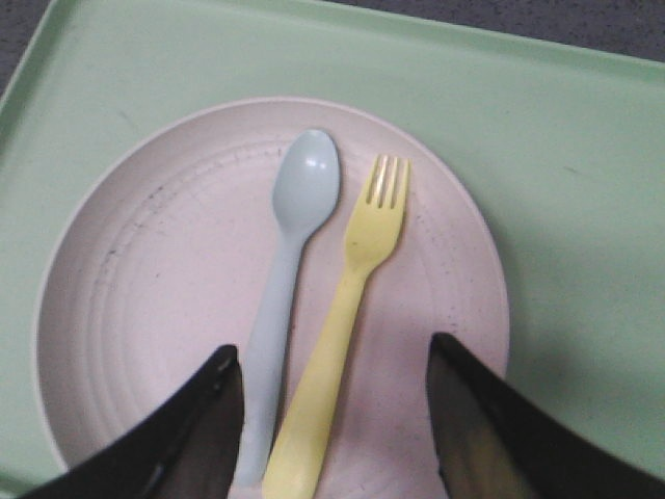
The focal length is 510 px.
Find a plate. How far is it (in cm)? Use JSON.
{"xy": [158, 276], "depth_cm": 24.5}
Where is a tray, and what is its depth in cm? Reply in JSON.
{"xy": [548, 129], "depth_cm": 26.2}
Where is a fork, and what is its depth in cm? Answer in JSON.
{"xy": [375, 224], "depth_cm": 24.6}
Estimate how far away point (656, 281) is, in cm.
23.8
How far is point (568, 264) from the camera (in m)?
0.242
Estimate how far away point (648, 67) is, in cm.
26.0
